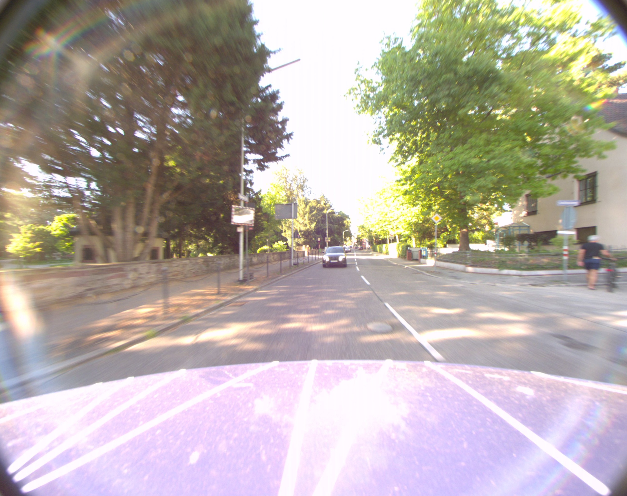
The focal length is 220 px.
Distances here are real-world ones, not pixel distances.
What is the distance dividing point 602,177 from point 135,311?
22.8m

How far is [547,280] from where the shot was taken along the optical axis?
9228 mm

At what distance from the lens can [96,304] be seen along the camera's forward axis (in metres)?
6.15

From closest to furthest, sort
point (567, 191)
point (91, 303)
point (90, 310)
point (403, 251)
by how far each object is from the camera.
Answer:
point (90, 310) < point (91, 303) < point (567, 191) < point (403, 251)

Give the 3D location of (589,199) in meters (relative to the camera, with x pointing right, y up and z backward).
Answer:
(18.08, 3.37, -14.48)

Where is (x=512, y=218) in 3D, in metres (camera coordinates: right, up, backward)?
(18.14, 2.94, -20.16)

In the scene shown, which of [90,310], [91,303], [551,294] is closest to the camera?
[90,310]

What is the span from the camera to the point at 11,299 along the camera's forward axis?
4.98m

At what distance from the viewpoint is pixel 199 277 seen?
10.9 meters

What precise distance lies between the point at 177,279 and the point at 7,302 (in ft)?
15.5

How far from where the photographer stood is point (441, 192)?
15360 millimetres

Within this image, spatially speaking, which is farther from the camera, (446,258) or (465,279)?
(446,258)

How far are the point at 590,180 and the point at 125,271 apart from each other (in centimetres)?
2594

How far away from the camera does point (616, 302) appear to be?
19.2ft

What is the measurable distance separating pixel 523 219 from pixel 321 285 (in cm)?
2027

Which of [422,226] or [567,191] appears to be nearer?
[567,191]

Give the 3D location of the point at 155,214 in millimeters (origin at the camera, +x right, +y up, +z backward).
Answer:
(-6775, 1534, -9353)

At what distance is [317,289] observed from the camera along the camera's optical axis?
344 inches

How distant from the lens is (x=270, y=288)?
359 inches

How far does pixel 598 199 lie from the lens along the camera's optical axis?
12.7m

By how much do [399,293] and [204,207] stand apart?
11383 millimetres

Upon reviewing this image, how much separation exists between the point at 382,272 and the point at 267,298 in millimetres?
8685

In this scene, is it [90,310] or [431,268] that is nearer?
[90,310]
